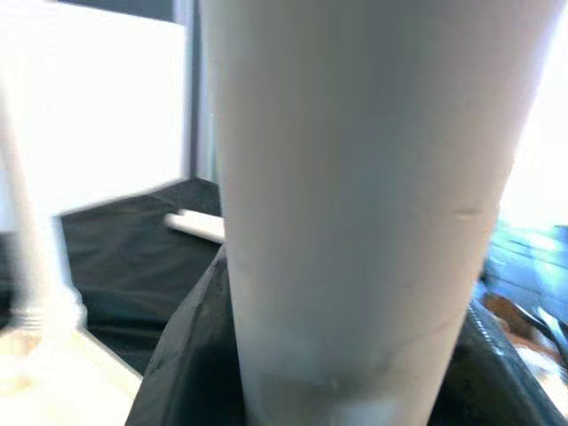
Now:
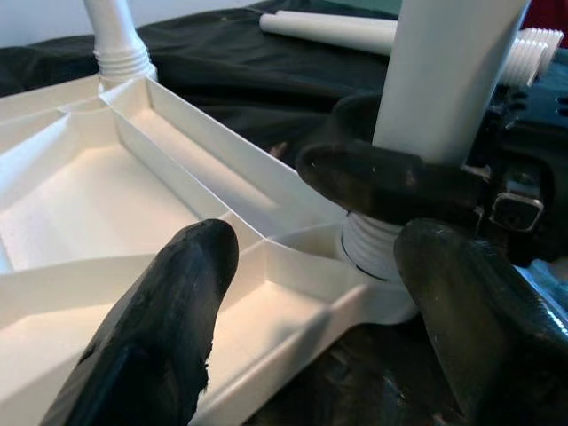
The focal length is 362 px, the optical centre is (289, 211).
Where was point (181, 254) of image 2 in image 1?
on the gripper
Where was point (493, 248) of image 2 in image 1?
on the gripper
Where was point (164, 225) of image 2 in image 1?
out of view
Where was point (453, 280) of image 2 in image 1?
on the gripper
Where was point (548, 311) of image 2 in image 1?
on the gripper
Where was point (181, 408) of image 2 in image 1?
on the gripper
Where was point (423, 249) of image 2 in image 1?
on the gripper
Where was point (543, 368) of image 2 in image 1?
on the gripper
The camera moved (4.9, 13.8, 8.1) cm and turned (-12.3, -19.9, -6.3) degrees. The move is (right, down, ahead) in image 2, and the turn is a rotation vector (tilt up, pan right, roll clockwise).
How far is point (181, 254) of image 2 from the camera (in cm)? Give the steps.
In image 1: it moves with the camera, so can't triangulate
Estimated depth ≈ 7.6 cm
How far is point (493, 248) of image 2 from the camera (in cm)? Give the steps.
In image 1: it moves with the camera, so can't triangulate
Estimated depth ≈ 7.5 cm
